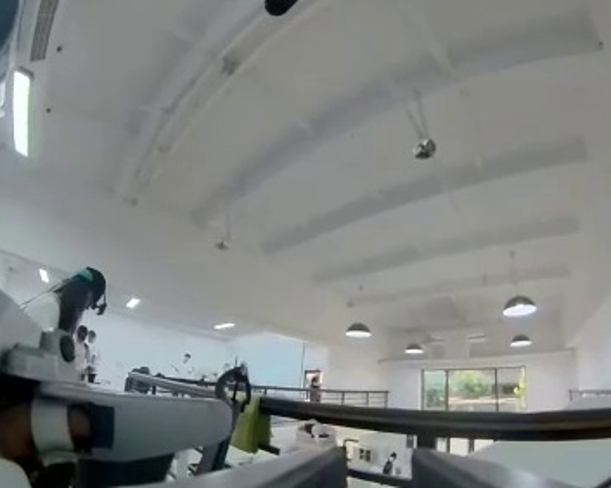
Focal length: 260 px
<question>does the camera sit more than 28 feet from point [347, 198]
(yes/no)</question>
<answer>no</answer>
<question>Distance between the railing seen at [598, 421] and point [565, 355] please</question>
<answer>20.8 feet</answer>
<question>Give me the direct distance from point [388, 141] to point [331, 433].</question>
<answer>10.7 feet</answer>
<question>does point [565, 355] sit closer to the lens than the railing seen at [598, 421] does
(yes/no)</question>
<answer>no</answer>
<question>What's the length of the vector from point [456, 116] to point [504, 92]?</question>
<answer>1.9 feet</answer>
<question>Point [397, 166] — depth?</question>
<answer>11.2 feet</answer>
<question>How far away from the viewer does point [504, 92] sit?</question>
<answer>7.0 feet</answer>
